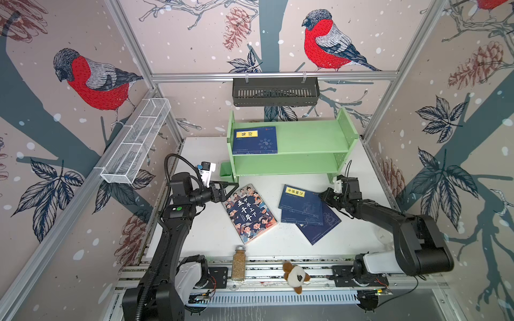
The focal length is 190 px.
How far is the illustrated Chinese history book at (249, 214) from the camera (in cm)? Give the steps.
Opposite edges: (232, 223), (266, 204)
Physical size ~ 17.6 cm
Size in the image = sqrt((266 - 232)**2 + (223 - 204)**2) = 39 px
Depth = focal length * physical size / size in the image = 190 * 17.6 / 39 = 85.7 cm
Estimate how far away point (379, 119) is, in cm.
113.2
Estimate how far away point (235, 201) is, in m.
0.925
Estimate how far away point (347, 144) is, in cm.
82.7
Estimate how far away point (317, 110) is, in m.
1.132
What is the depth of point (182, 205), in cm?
59.8
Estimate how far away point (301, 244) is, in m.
0.828
